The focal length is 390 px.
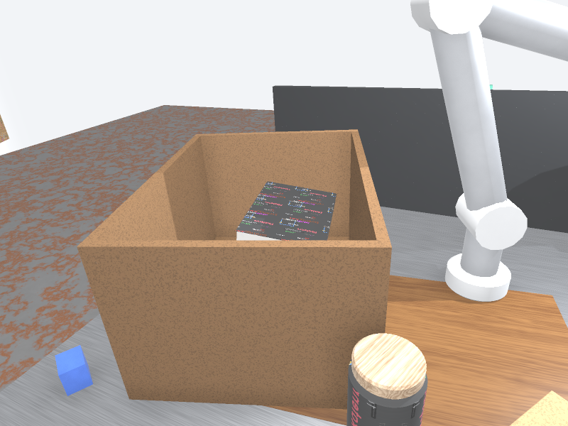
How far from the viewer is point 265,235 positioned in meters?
0.54

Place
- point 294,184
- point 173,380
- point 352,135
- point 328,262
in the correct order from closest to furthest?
point 328,262
point 173,380
point 352,135
point 294,184

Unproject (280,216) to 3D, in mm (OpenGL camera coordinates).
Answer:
(-5, -5, -590)

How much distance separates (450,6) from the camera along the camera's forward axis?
1.399 ft

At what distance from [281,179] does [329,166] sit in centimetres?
9.5

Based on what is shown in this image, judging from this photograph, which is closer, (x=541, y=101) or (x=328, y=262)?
(x=328, y=262)

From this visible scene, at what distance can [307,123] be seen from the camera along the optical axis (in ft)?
3.48

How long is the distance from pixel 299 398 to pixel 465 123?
1.297ft

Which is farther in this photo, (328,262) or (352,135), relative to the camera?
(352,135)

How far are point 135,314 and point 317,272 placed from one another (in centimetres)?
20.0

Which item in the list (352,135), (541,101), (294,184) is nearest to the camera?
(352,135)

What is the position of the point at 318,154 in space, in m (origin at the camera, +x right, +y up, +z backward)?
(0.063, 0.108, -0.719)

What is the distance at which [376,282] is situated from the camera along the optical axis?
14.48 inches

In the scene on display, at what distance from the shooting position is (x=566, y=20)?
45.5 centimetres

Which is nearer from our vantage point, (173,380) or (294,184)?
(173,380)

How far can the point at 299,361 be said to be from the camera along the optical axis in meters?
0.42

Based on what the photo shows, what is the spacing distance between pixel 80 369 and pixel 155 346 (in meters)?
0.13

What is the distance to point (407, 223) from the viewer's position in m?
0.83

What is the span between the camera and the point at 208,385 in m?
0.45

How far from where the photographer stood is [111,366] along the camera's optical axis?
0.53 m

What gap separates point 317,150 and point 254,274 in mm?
392

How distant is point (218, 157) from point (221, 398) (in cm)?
43.0

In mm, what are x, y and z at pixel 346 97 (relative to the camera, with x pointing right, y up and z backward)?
(158, 290, -983)
